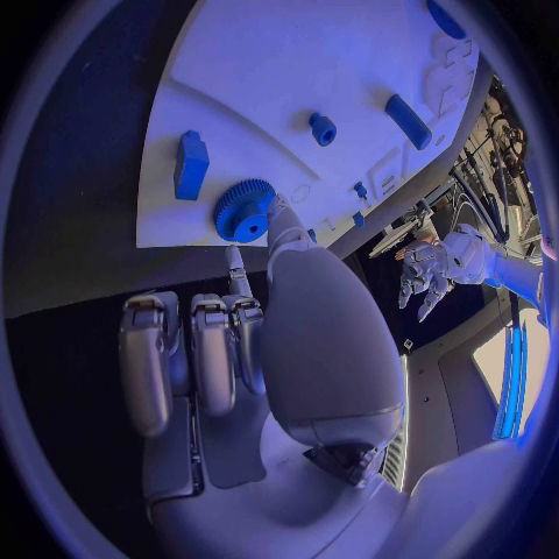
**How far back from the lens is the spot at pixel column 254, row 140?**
Approximately 8.5 centimeters.

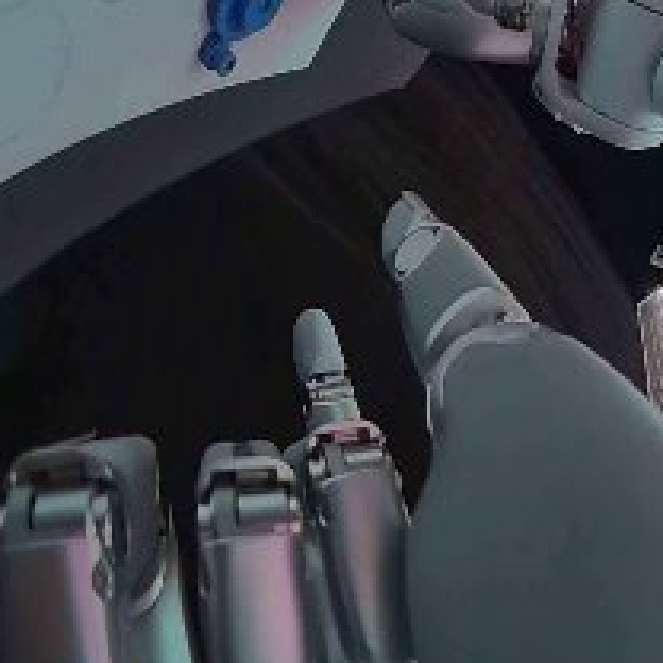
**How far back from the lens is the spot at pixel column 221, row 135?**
Approximately 40.8 centimeters.

